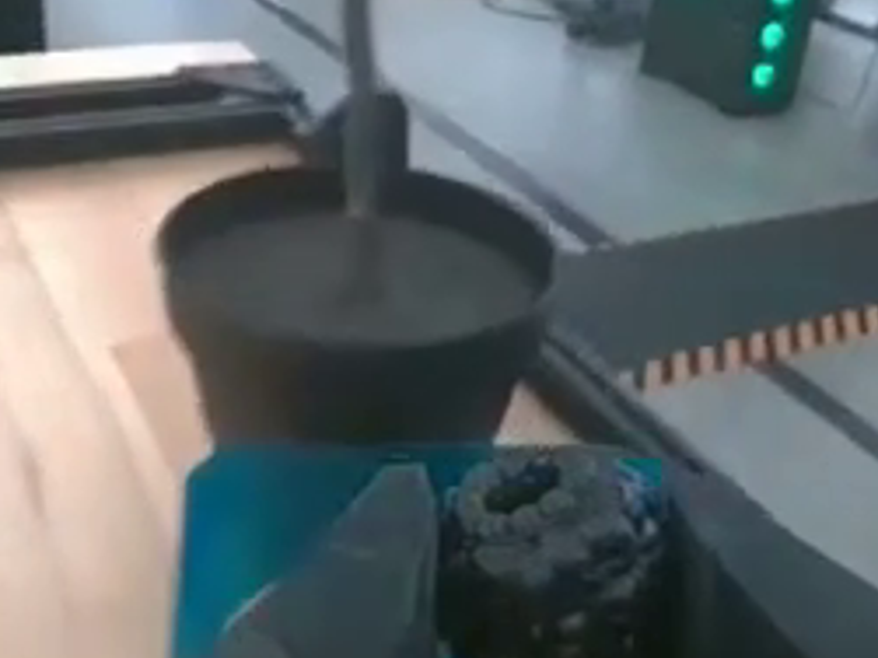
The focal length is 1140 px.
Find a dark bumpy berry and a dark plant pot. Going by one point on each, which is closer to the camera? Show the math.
Dark bumpy berry: pixel (557, 586), depth ≈ 9.5 cm
Dark plant pot: pixel (309, 365), depth ≈ 29.7 cm
Compare the depths: 9.5 < 29.7
Answer: dark bumpy berry
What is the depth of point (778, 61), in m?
3.359
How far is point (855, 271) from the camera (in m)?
2.584
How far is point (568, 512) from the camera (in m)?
0.099
